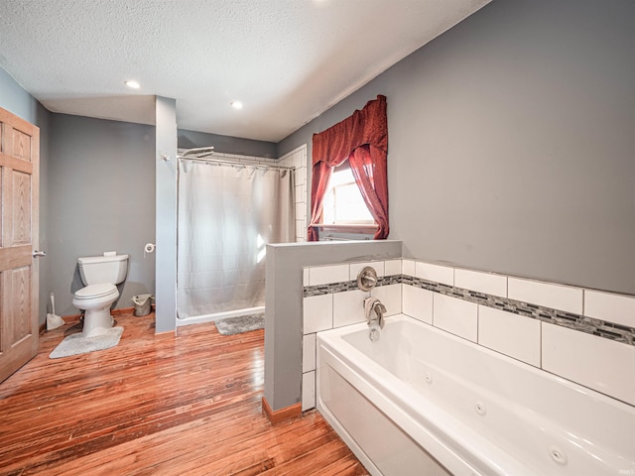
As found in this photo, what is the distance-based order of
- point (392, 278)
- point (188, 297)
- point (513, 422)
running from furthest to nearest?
1. point (188, 297)
2. point (392, 278)
3. point (513, 422)

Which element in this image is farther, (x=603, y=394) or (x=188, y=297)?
(x=188, y=297)

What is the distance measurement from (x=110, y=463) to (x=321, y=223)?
2.38 m

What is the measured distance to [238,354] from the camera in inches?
91.1

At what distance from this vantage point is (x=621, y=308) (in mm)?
1027

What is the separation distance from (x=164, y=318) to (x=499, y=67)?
3.28 meters

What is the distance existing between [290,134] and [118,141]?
6.86 feet

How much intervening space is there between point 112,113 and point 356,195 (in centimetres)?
287

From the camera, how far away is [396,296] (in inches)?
76.7

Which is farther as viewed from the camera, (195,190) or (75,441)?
(195,190)

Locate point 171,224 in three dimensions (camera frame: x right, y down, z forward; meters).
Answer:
(-1.47, -0.13, 2.71)

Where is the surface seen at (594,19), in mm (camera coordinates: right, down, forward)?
(1120, -884, 1087)

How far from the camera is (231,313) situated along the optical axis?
316 centimetres

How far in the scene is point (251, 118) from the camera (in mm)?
3174

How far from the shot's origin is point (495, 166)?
4.70 ft

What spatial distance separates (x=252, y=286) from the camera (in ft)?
10.8

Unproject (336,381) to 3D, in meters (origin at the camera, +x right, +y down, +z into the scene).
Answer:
(0.10, 0.77, 1.45)

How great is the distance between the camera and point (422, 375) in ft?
5.44

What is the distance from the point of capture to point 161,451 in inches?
52.9

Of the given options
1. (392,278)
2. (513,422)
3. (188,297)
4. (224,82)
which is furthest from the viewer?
(188,297)

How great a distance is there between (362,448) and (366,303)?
0.74m

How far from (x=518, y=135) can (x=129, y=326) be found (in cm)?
372

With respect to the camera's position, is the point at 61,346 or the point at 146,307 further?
the point at 146,307
